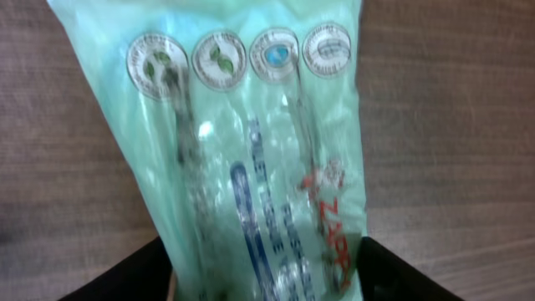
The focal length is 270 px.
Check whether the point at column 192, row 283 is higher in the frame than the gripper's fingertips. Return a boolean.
False
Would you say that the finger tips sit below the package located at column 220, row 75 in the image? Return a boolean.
True
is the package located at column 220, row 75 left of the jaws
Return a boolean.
True
